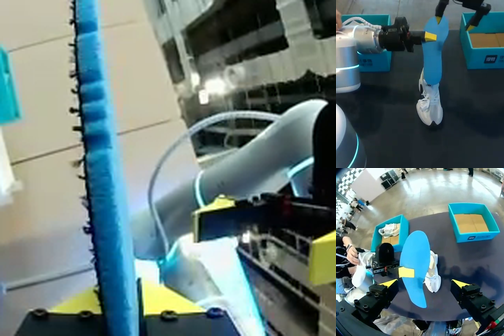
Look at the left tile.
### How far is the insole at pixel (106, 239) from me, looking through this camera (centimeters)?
7.9cm or so.

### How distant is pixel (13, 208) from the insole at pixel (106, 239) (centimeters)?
That's roughly 219.0cm.

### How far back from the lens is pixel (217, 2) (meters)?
6.160m or so.

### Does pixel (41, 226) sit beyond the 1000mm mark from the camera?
Yes.

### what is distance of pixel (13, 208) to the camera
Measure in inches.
It's about 79.3in away.

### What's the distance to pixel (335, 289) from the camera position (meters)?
About 5.047m from the camera.

